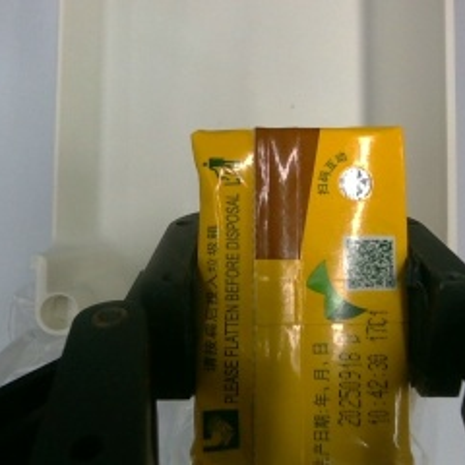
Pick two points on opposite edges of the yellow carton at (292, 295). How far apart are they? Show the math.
Actual size ≈ 3.8 cm
Endpoints: (205, 296), (402, 295)
Size in pixels = √((402 - 205)² + (296 - 295)²) = 197 px
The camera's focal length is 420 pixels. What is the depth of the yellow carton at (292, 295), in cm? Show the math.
Distance from the camera = focal length · actual size / size in pixels = 420 · 3.8 / 197 = 8.1 cm
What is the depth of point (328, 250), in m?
0.08
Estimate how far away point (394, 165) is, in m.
0.08
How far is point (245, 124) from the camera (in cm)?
27.4
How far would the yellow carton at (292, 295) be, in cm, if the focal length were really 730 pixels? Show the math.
Distance from the camera = focal length · actual size / size in pixels = 730 · 3.8 / 197 = 14.1 cm
